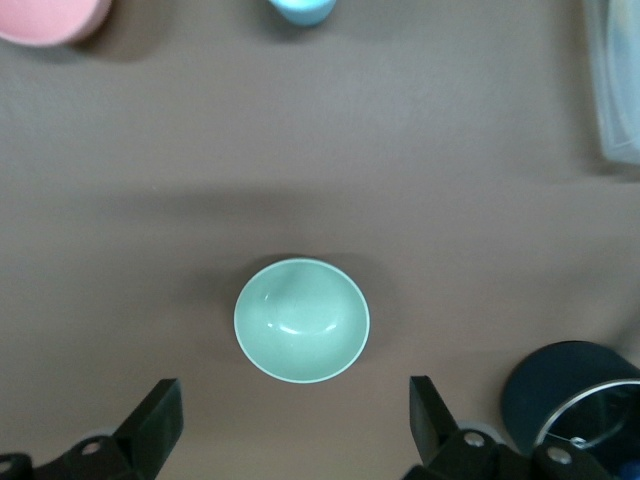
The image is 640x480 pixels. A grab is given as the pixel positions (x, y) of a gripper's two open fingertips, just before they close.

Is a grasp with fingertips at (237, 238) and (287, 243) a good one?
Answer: No

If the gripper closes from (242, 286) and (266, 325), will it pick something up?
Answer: No

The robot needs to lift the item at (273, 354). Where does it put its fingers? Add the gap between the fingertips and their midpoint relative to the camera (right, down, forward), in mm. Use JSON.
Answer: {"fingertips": [[231, 302], [278, 309]], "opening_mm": 51, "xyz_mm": [-72, 69, 415]}

